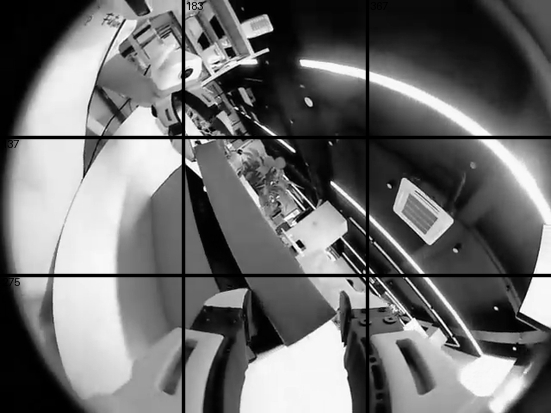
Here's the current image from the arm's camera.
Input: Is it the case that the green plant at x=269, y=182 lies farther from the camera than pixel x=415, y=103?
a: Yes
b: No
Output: b
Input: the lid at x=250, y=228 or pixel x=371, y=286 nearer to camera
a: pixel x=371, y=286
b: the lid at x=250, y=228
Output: b
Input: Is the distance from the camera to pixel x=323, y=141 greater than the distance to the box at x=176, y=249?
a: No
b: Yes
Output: b
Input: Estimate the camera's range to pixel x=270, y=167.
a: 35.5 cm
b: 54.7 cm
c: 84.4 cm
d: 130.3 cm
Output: c
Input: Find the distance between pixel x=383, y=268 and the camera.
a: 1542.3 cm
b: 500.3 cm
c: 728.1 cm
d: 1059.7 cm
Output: b
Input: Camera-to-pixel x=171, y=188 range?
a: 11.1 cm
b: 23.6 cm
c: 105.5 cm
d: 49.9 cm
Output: b
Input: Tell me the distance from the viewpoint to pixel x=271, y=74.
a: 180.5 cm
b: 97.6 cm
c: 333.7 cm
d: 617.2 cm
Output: c
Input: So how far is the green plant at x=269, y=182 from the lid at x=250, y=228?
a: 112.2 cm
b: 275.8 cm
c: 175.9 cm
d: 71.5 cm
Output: d
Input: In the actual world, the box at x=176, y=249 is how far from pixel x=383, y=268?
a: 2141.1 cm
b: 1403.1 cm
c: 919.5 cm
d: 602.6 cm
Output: d
